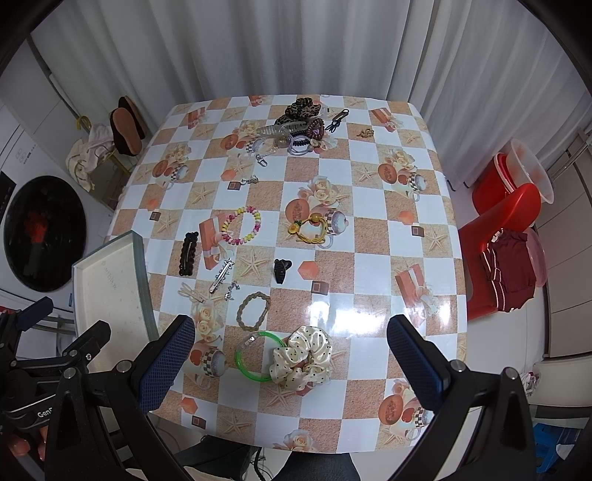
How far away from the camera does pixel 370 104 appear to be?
48.8 cm

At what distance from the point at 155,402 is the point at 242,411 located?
0.28 m

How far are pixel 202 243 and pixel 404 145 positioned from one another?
1.556 ft

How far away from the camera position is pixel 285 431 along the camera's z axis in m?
0.26

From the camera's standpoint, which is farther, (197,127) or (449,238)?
(197,127)

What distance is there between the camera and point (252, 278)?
1.149ft

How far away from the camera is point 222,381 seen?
29.6 centimetres

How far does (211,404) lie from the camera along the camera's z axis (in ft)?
0.92

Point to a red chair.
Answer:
(511, 207)

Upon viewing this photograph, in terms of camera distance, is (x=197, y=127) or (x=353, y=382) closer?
(x=353, y=382)

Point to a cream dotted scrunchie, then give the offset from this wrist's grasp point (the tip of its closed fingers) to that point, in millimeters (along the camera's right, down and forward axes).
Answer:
[302,357], offset (14, 99, 142)

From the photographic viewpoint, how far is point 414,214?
372mm

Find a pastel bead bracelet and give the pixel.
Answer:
(242, 224)

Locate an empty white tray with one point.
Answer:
(107,292)

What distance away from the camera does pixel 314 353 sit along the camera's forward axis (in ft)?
0.95

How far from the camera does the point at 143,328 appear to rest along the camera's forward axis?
0.32 meters

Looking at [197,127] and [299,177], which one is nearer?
[299,177]

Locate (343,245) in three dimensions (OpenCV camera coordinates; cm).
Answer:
(8.5, -1.1, 36.0)

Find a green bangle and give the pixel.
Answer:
(251,357)

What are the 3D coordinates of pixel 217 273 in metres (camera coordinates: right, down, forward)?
(-0.119, 0.035, 0.357)

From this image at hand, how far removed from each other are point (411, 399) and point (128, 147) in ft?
3.80

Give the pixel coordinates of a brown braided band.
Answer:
(253, 305)

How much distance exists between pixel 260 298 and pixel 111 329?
31.0 cm
